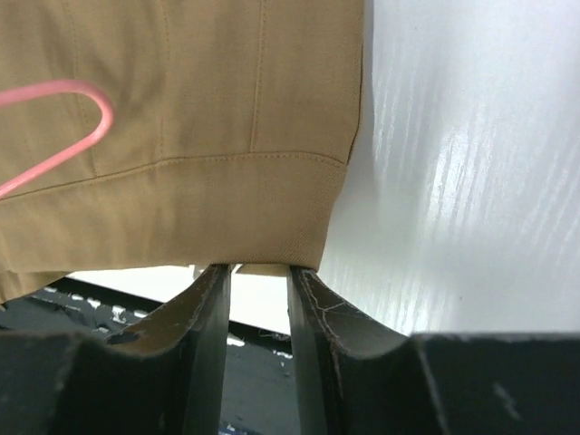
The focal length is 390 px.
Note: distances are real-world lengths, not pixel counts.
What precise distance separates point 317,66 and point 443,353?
0.134 meters

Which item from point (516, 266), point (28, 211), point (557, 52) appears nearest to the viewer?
point (557, 52)

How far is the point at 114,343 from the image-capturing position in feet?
0.228

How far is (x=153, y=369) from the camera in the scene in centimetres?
4.4

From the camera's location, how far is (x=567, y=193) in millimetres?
153

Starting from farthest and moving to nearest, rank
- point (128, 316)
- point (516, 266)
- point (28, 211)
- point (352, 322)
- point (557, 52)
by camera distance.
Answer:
point (128, 316)
point (28, 211)
point (516, 266)
point (557, 52)
point (352, 322)

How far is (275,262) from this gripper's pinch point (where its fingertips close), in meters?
0.012

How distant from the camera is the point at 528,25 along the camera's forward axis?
0.468 ft

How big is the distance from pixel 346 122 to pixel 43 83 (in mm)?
130

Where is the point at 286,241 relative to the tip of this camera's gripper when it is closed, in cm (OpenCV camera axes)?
(1.1, -0.8, 0.9)

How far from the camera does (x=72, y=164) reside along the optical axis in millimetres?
174

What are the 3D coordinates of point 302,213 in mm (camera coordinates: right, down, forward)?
(5, -2, 158)

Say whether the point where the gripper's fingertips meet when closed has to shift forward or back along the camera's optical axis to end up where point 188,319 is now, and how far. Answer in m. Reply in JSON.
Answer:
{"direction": "back", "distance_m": 0.064}

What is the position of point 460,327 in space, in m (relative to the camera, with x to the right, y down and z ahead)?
(0.074, 0.048, 0.176)

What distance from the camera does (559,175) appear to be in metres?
0.152

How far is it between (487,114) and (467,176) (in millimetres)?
24

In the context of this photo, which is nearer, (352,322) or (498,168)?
(352,322)

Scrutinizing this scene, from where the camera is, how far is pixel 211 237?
16.4 centimetres

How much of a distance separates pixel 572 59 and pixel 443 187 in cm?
5.9

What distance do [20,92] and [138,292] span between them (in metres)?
0.116

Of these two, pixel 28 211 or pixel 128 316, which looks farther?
pixel 128 316

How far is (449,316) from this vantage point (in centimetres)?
17.6

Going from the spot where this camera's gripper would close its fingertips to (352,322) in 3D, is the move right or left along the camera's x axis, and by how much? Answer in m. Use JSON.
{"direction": "right", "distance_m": 0.026}

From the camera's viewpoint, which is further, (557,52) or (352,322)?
(557,52)

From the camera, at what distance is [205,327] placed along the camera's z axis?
0.267ft

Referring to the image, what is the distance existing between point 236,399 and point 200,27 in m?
0.187

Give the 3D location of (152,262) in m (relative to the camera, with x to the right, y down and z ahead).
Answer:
(-0.063, 0.021, 0.176)
